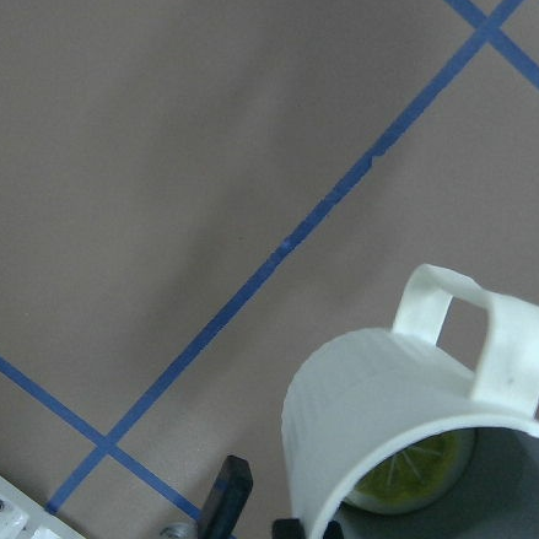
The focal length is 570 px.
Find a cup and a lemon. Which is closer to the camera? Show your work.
Cup: pixel (380, 391), depth ≈ 17.2 cm
Lemon: pixel (420, 472), depth ≈ 22.5 cm
Depths: 17.2 < 22.5
Answer: cup
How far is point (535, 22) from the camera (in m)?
0.35
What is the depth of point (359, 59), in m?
0.36
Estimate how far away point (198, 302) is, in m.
0.40
